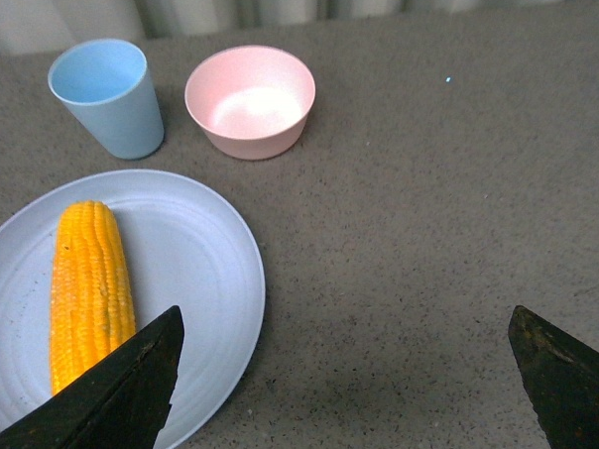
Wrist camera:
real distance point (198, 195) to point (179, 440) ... 0.180 m
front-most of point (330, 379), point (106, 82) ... point (330, 379)
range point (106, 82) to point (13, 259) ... 0.169 m
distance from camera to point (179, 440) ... 0.237 m
